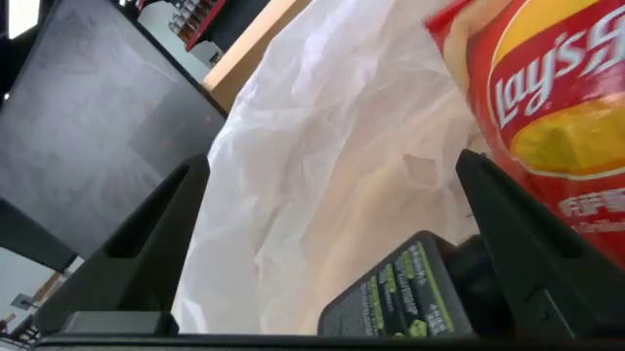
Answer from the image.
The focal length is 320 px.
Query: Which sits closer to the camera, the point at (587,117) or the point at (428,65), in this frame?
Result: the point at (587,117)
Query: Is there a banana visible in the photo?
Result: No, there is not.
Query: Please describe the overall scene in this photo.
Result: The view looks between two dark gripper fingers toward an open white plastic bag. A red and yellow Lay's packet is at the upper right, and a black item with green markings is at the bottom. A large grey surface is visible on the left.
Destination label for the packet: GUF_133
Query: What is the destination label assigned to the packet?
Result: The destination label for the packet is GUF_133.
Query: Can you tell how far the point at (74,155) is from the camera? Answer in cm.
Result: 52.4cm
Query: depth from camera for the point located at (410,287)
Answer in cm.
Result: 15.2cm
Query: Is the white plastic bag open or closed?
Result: The white plastic bag is open.
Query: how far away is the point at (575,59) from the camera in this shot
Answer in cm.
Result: 9.7cm
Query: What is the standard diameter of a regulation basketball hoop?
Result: 18 inches (about 46 cm).
